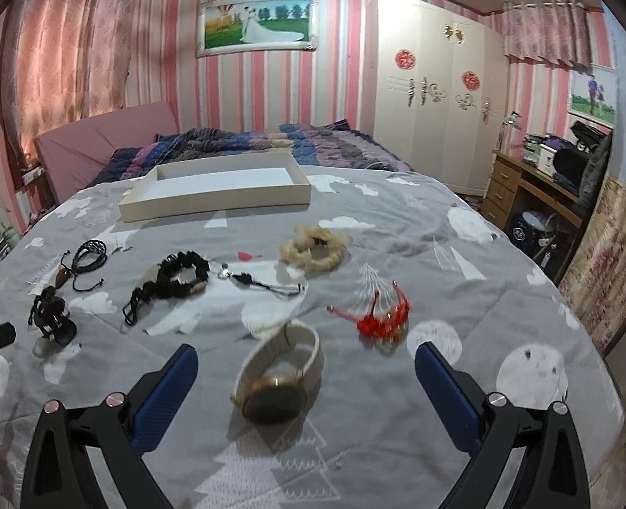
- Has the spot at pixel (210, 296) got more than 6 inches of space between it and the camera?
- Yes.
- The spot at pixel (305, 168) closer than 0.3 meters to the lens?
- No.
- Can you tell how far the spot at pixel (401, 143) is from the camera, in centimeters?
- It's 238.2 centimeters away.
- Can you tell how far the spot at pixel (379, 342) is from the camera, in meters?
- About 0.212 meters from the camera.
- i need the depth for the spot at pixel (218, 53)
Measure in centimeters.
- The spot at pixel (218, 53) sits about 220.1 centimeters away.
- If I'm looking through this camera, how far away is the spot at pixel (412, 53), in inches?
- Roughly 72.9 inches from the viewpoint.
